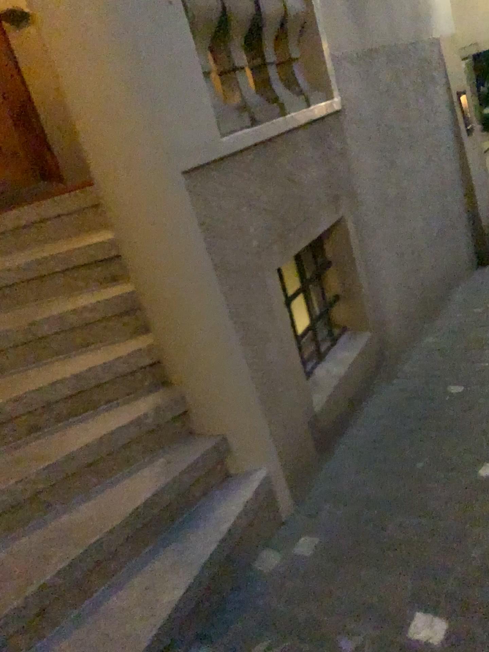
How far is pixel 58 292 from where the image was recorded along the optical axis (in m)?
2.19

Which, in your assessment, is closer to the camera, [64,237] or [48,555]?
[48,555]

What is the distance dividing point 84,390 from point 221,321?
0.58 m

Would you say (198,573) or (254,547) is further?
(254,547)

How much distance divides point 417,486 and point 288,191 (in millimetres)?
1346

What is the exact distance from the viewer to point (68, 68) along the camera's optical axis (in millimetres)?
1540

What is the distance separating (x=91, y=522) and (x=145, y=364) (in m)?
0.58

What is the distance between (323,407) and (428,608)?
43.4 inches

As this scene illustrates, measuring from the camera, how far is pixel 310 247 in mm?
2936

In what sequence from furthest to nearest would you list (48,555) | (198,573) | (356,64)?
(356,64)
(198,573)
(48,555)

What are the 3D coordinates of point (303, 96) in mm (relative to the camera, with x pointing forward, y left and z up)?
(2666, -294, 1089)

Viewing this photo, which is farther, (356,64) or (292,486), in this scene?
(356,64)

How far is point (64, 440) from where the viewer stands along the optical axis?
5.96 feet

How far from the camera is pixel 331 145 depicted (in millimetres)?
2836

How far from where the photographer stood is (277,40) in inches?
100

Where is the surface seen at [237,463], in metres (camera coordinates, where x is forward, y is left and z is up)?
(2.01, 0.02, -0.54)

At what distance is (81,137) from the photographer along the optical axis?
1646 millimetres

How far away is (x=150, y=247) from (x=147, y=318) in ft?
0.92

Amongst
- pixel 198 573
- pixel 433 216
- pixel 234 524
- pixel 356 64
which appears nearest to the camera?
pixel 198 573

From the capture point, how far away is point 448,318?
409 centimetres

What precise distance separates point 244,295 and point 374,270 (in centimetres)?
153

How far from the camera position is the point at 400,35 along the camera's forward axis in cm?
400

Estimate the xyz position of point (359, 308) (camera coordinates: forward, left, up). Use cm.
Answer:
(304, -65, 6)
